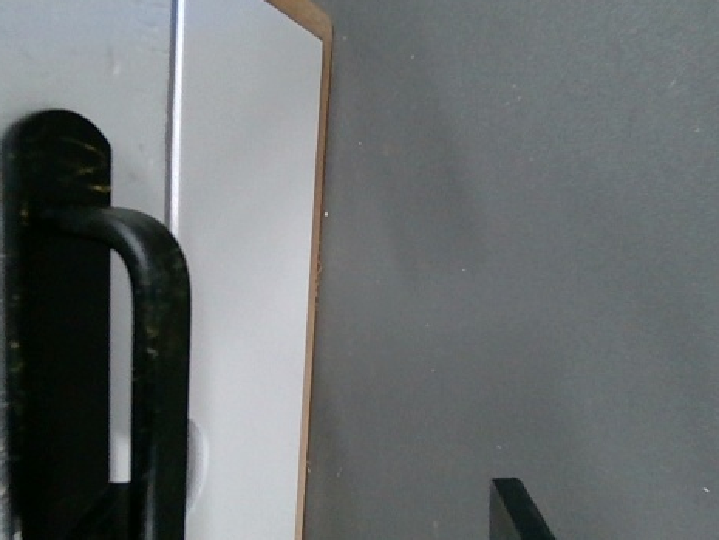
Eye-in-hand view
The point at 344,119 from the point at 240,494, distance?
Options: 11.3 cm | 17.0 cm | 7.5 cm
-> 17.0 cm
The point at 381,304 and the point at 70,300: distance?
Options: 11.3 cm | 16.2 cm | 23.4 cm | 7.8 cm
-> 16.2 cm
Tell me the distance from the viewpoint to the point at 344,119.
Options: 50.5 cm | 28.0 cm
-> 28.0 cm
